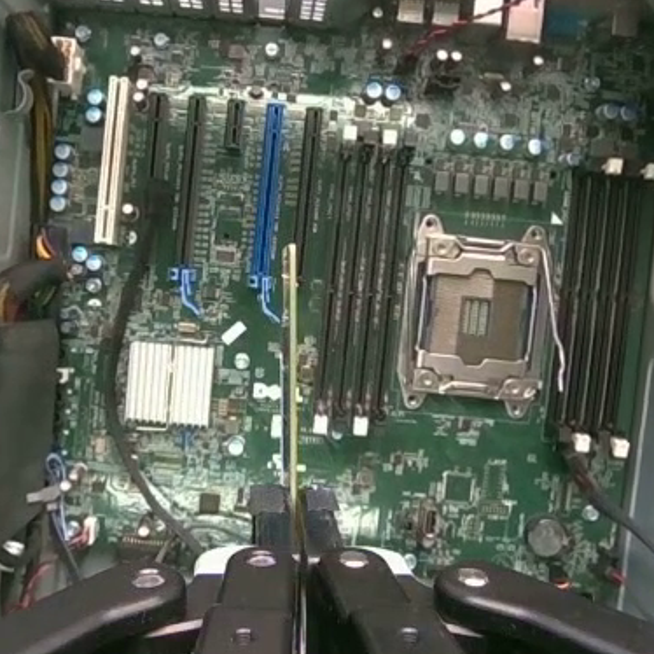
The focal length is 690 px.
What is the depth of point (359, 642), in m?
0.085
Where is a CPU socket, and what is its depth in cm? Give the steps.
Pixel: (476, 298)
Edges: (468, 395), (482, 238)
Size in the image = sqrt((482 - 468)^2 + (395 - 238)^2) = 158 px
Real size: about 8.3 cm
Depth = focal length * real size / size in the image = 690 * 8.3 / 158 = 36.2 cm
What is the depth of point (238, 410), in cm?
36.9
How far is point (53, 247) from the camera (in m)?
0.335
